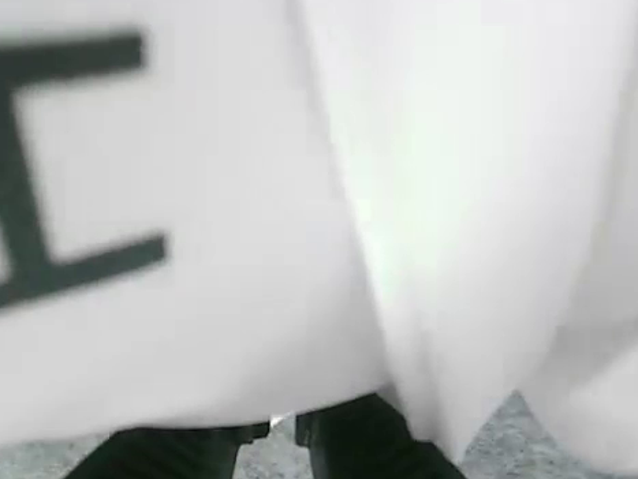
Given the surface at (194,451) and the surface at (500,426), return the one closer to the camera.
A. the surface at (500,426) B. the surface at (194,451)
-> B.
Straight-line distance, the surface at (194,451) to the surface at (503,433)?
A. 35 mm B. 287 mm C. 142 mm D. 70 mm
-> D.
Is the camera more than 300 mm away from the surface at (503,433)?
A. No B. Yes
-> A.
How far are the surface at (549,384) and the surface at (548,389) from each other? [millimetres]
-> 2 mm
How far is the surface at (365,415) from where the picture was taken?
A. 32 mm B. 108 mm C. 59 mm D. 201 mm
-> B.
For this image, determine the depth of the surface at (549,384).
A. 116 mm B. 176 mm
-> A.
Looking at this photo, what's the depth of the surface at (429,446)?
A. 27 mm B. 99 mm C. 14 mm D. 52 mm
-> B.
